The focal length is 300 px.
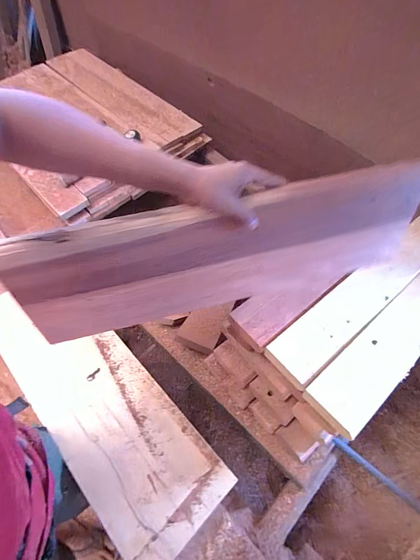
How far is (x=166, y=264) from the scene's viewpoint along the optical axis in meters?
0.484

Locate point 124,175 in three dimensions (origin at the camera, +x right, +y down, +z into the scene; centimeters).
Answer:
(-10.9, -13.4, 38.3)

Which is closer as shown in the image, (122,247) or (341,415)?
(122,247)

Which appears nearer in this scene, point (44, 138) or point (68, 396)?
point (44, 138)

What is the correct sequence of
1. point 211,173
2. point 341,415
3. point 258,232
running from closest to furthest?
point 211,173
point 258,232
point 341,415

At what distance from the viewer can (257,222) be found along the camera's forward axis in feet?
1.530

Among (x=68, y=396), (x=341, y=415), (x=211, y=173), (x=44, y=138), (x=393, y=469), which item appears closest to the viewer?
(x=44, y=138)

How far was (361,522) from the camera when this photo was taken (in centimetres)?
90.5

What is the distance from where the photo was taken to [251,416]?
2.400 ft

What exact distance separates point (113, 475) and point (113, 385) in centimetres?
17.2

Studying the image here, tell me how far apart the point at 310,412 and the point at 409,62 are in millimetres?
1133

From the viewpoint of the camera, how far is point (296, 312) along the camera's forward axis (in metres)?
0.716

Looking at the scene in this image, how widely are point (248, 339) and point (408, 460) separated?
76.1cm

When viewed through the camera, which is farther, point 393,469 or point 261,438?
point 393,469

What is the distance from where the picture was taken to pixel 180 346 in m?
0.876

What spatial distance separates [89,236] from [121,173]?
0.322 feet

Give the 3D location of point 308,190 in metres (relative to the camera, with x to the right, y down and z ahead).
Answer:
(0.153, -0.139, 0.465)

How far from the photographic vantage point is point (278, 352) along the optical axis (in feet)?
2.140

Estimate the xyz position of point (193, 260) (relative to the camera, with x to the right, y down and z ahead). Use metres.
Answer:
(-0.027, -0.032, 0.493)

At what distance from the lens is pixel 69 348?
2.392 feet

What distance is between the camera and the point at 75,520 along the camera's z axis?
116.7 cm

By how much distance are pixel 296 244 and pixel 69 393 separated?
22.38 inches

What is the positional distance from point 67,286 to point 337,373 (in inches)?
21.15
